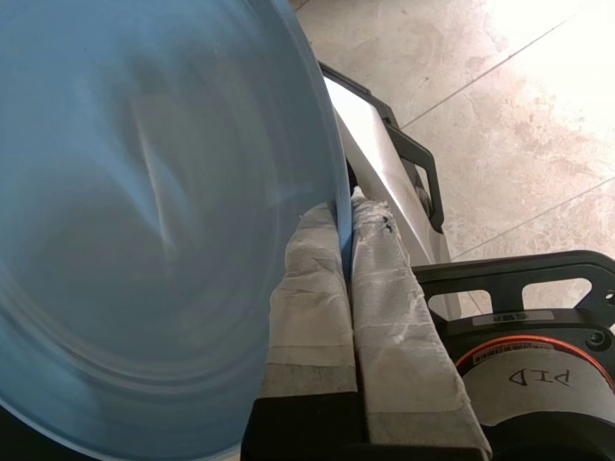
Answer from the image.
the surface at 44,189 depth (from camera):
0.189 m
the surface at 194,51 depth estimate:
0.151 m
measured depth of the surface at 76,26:
0.163 m
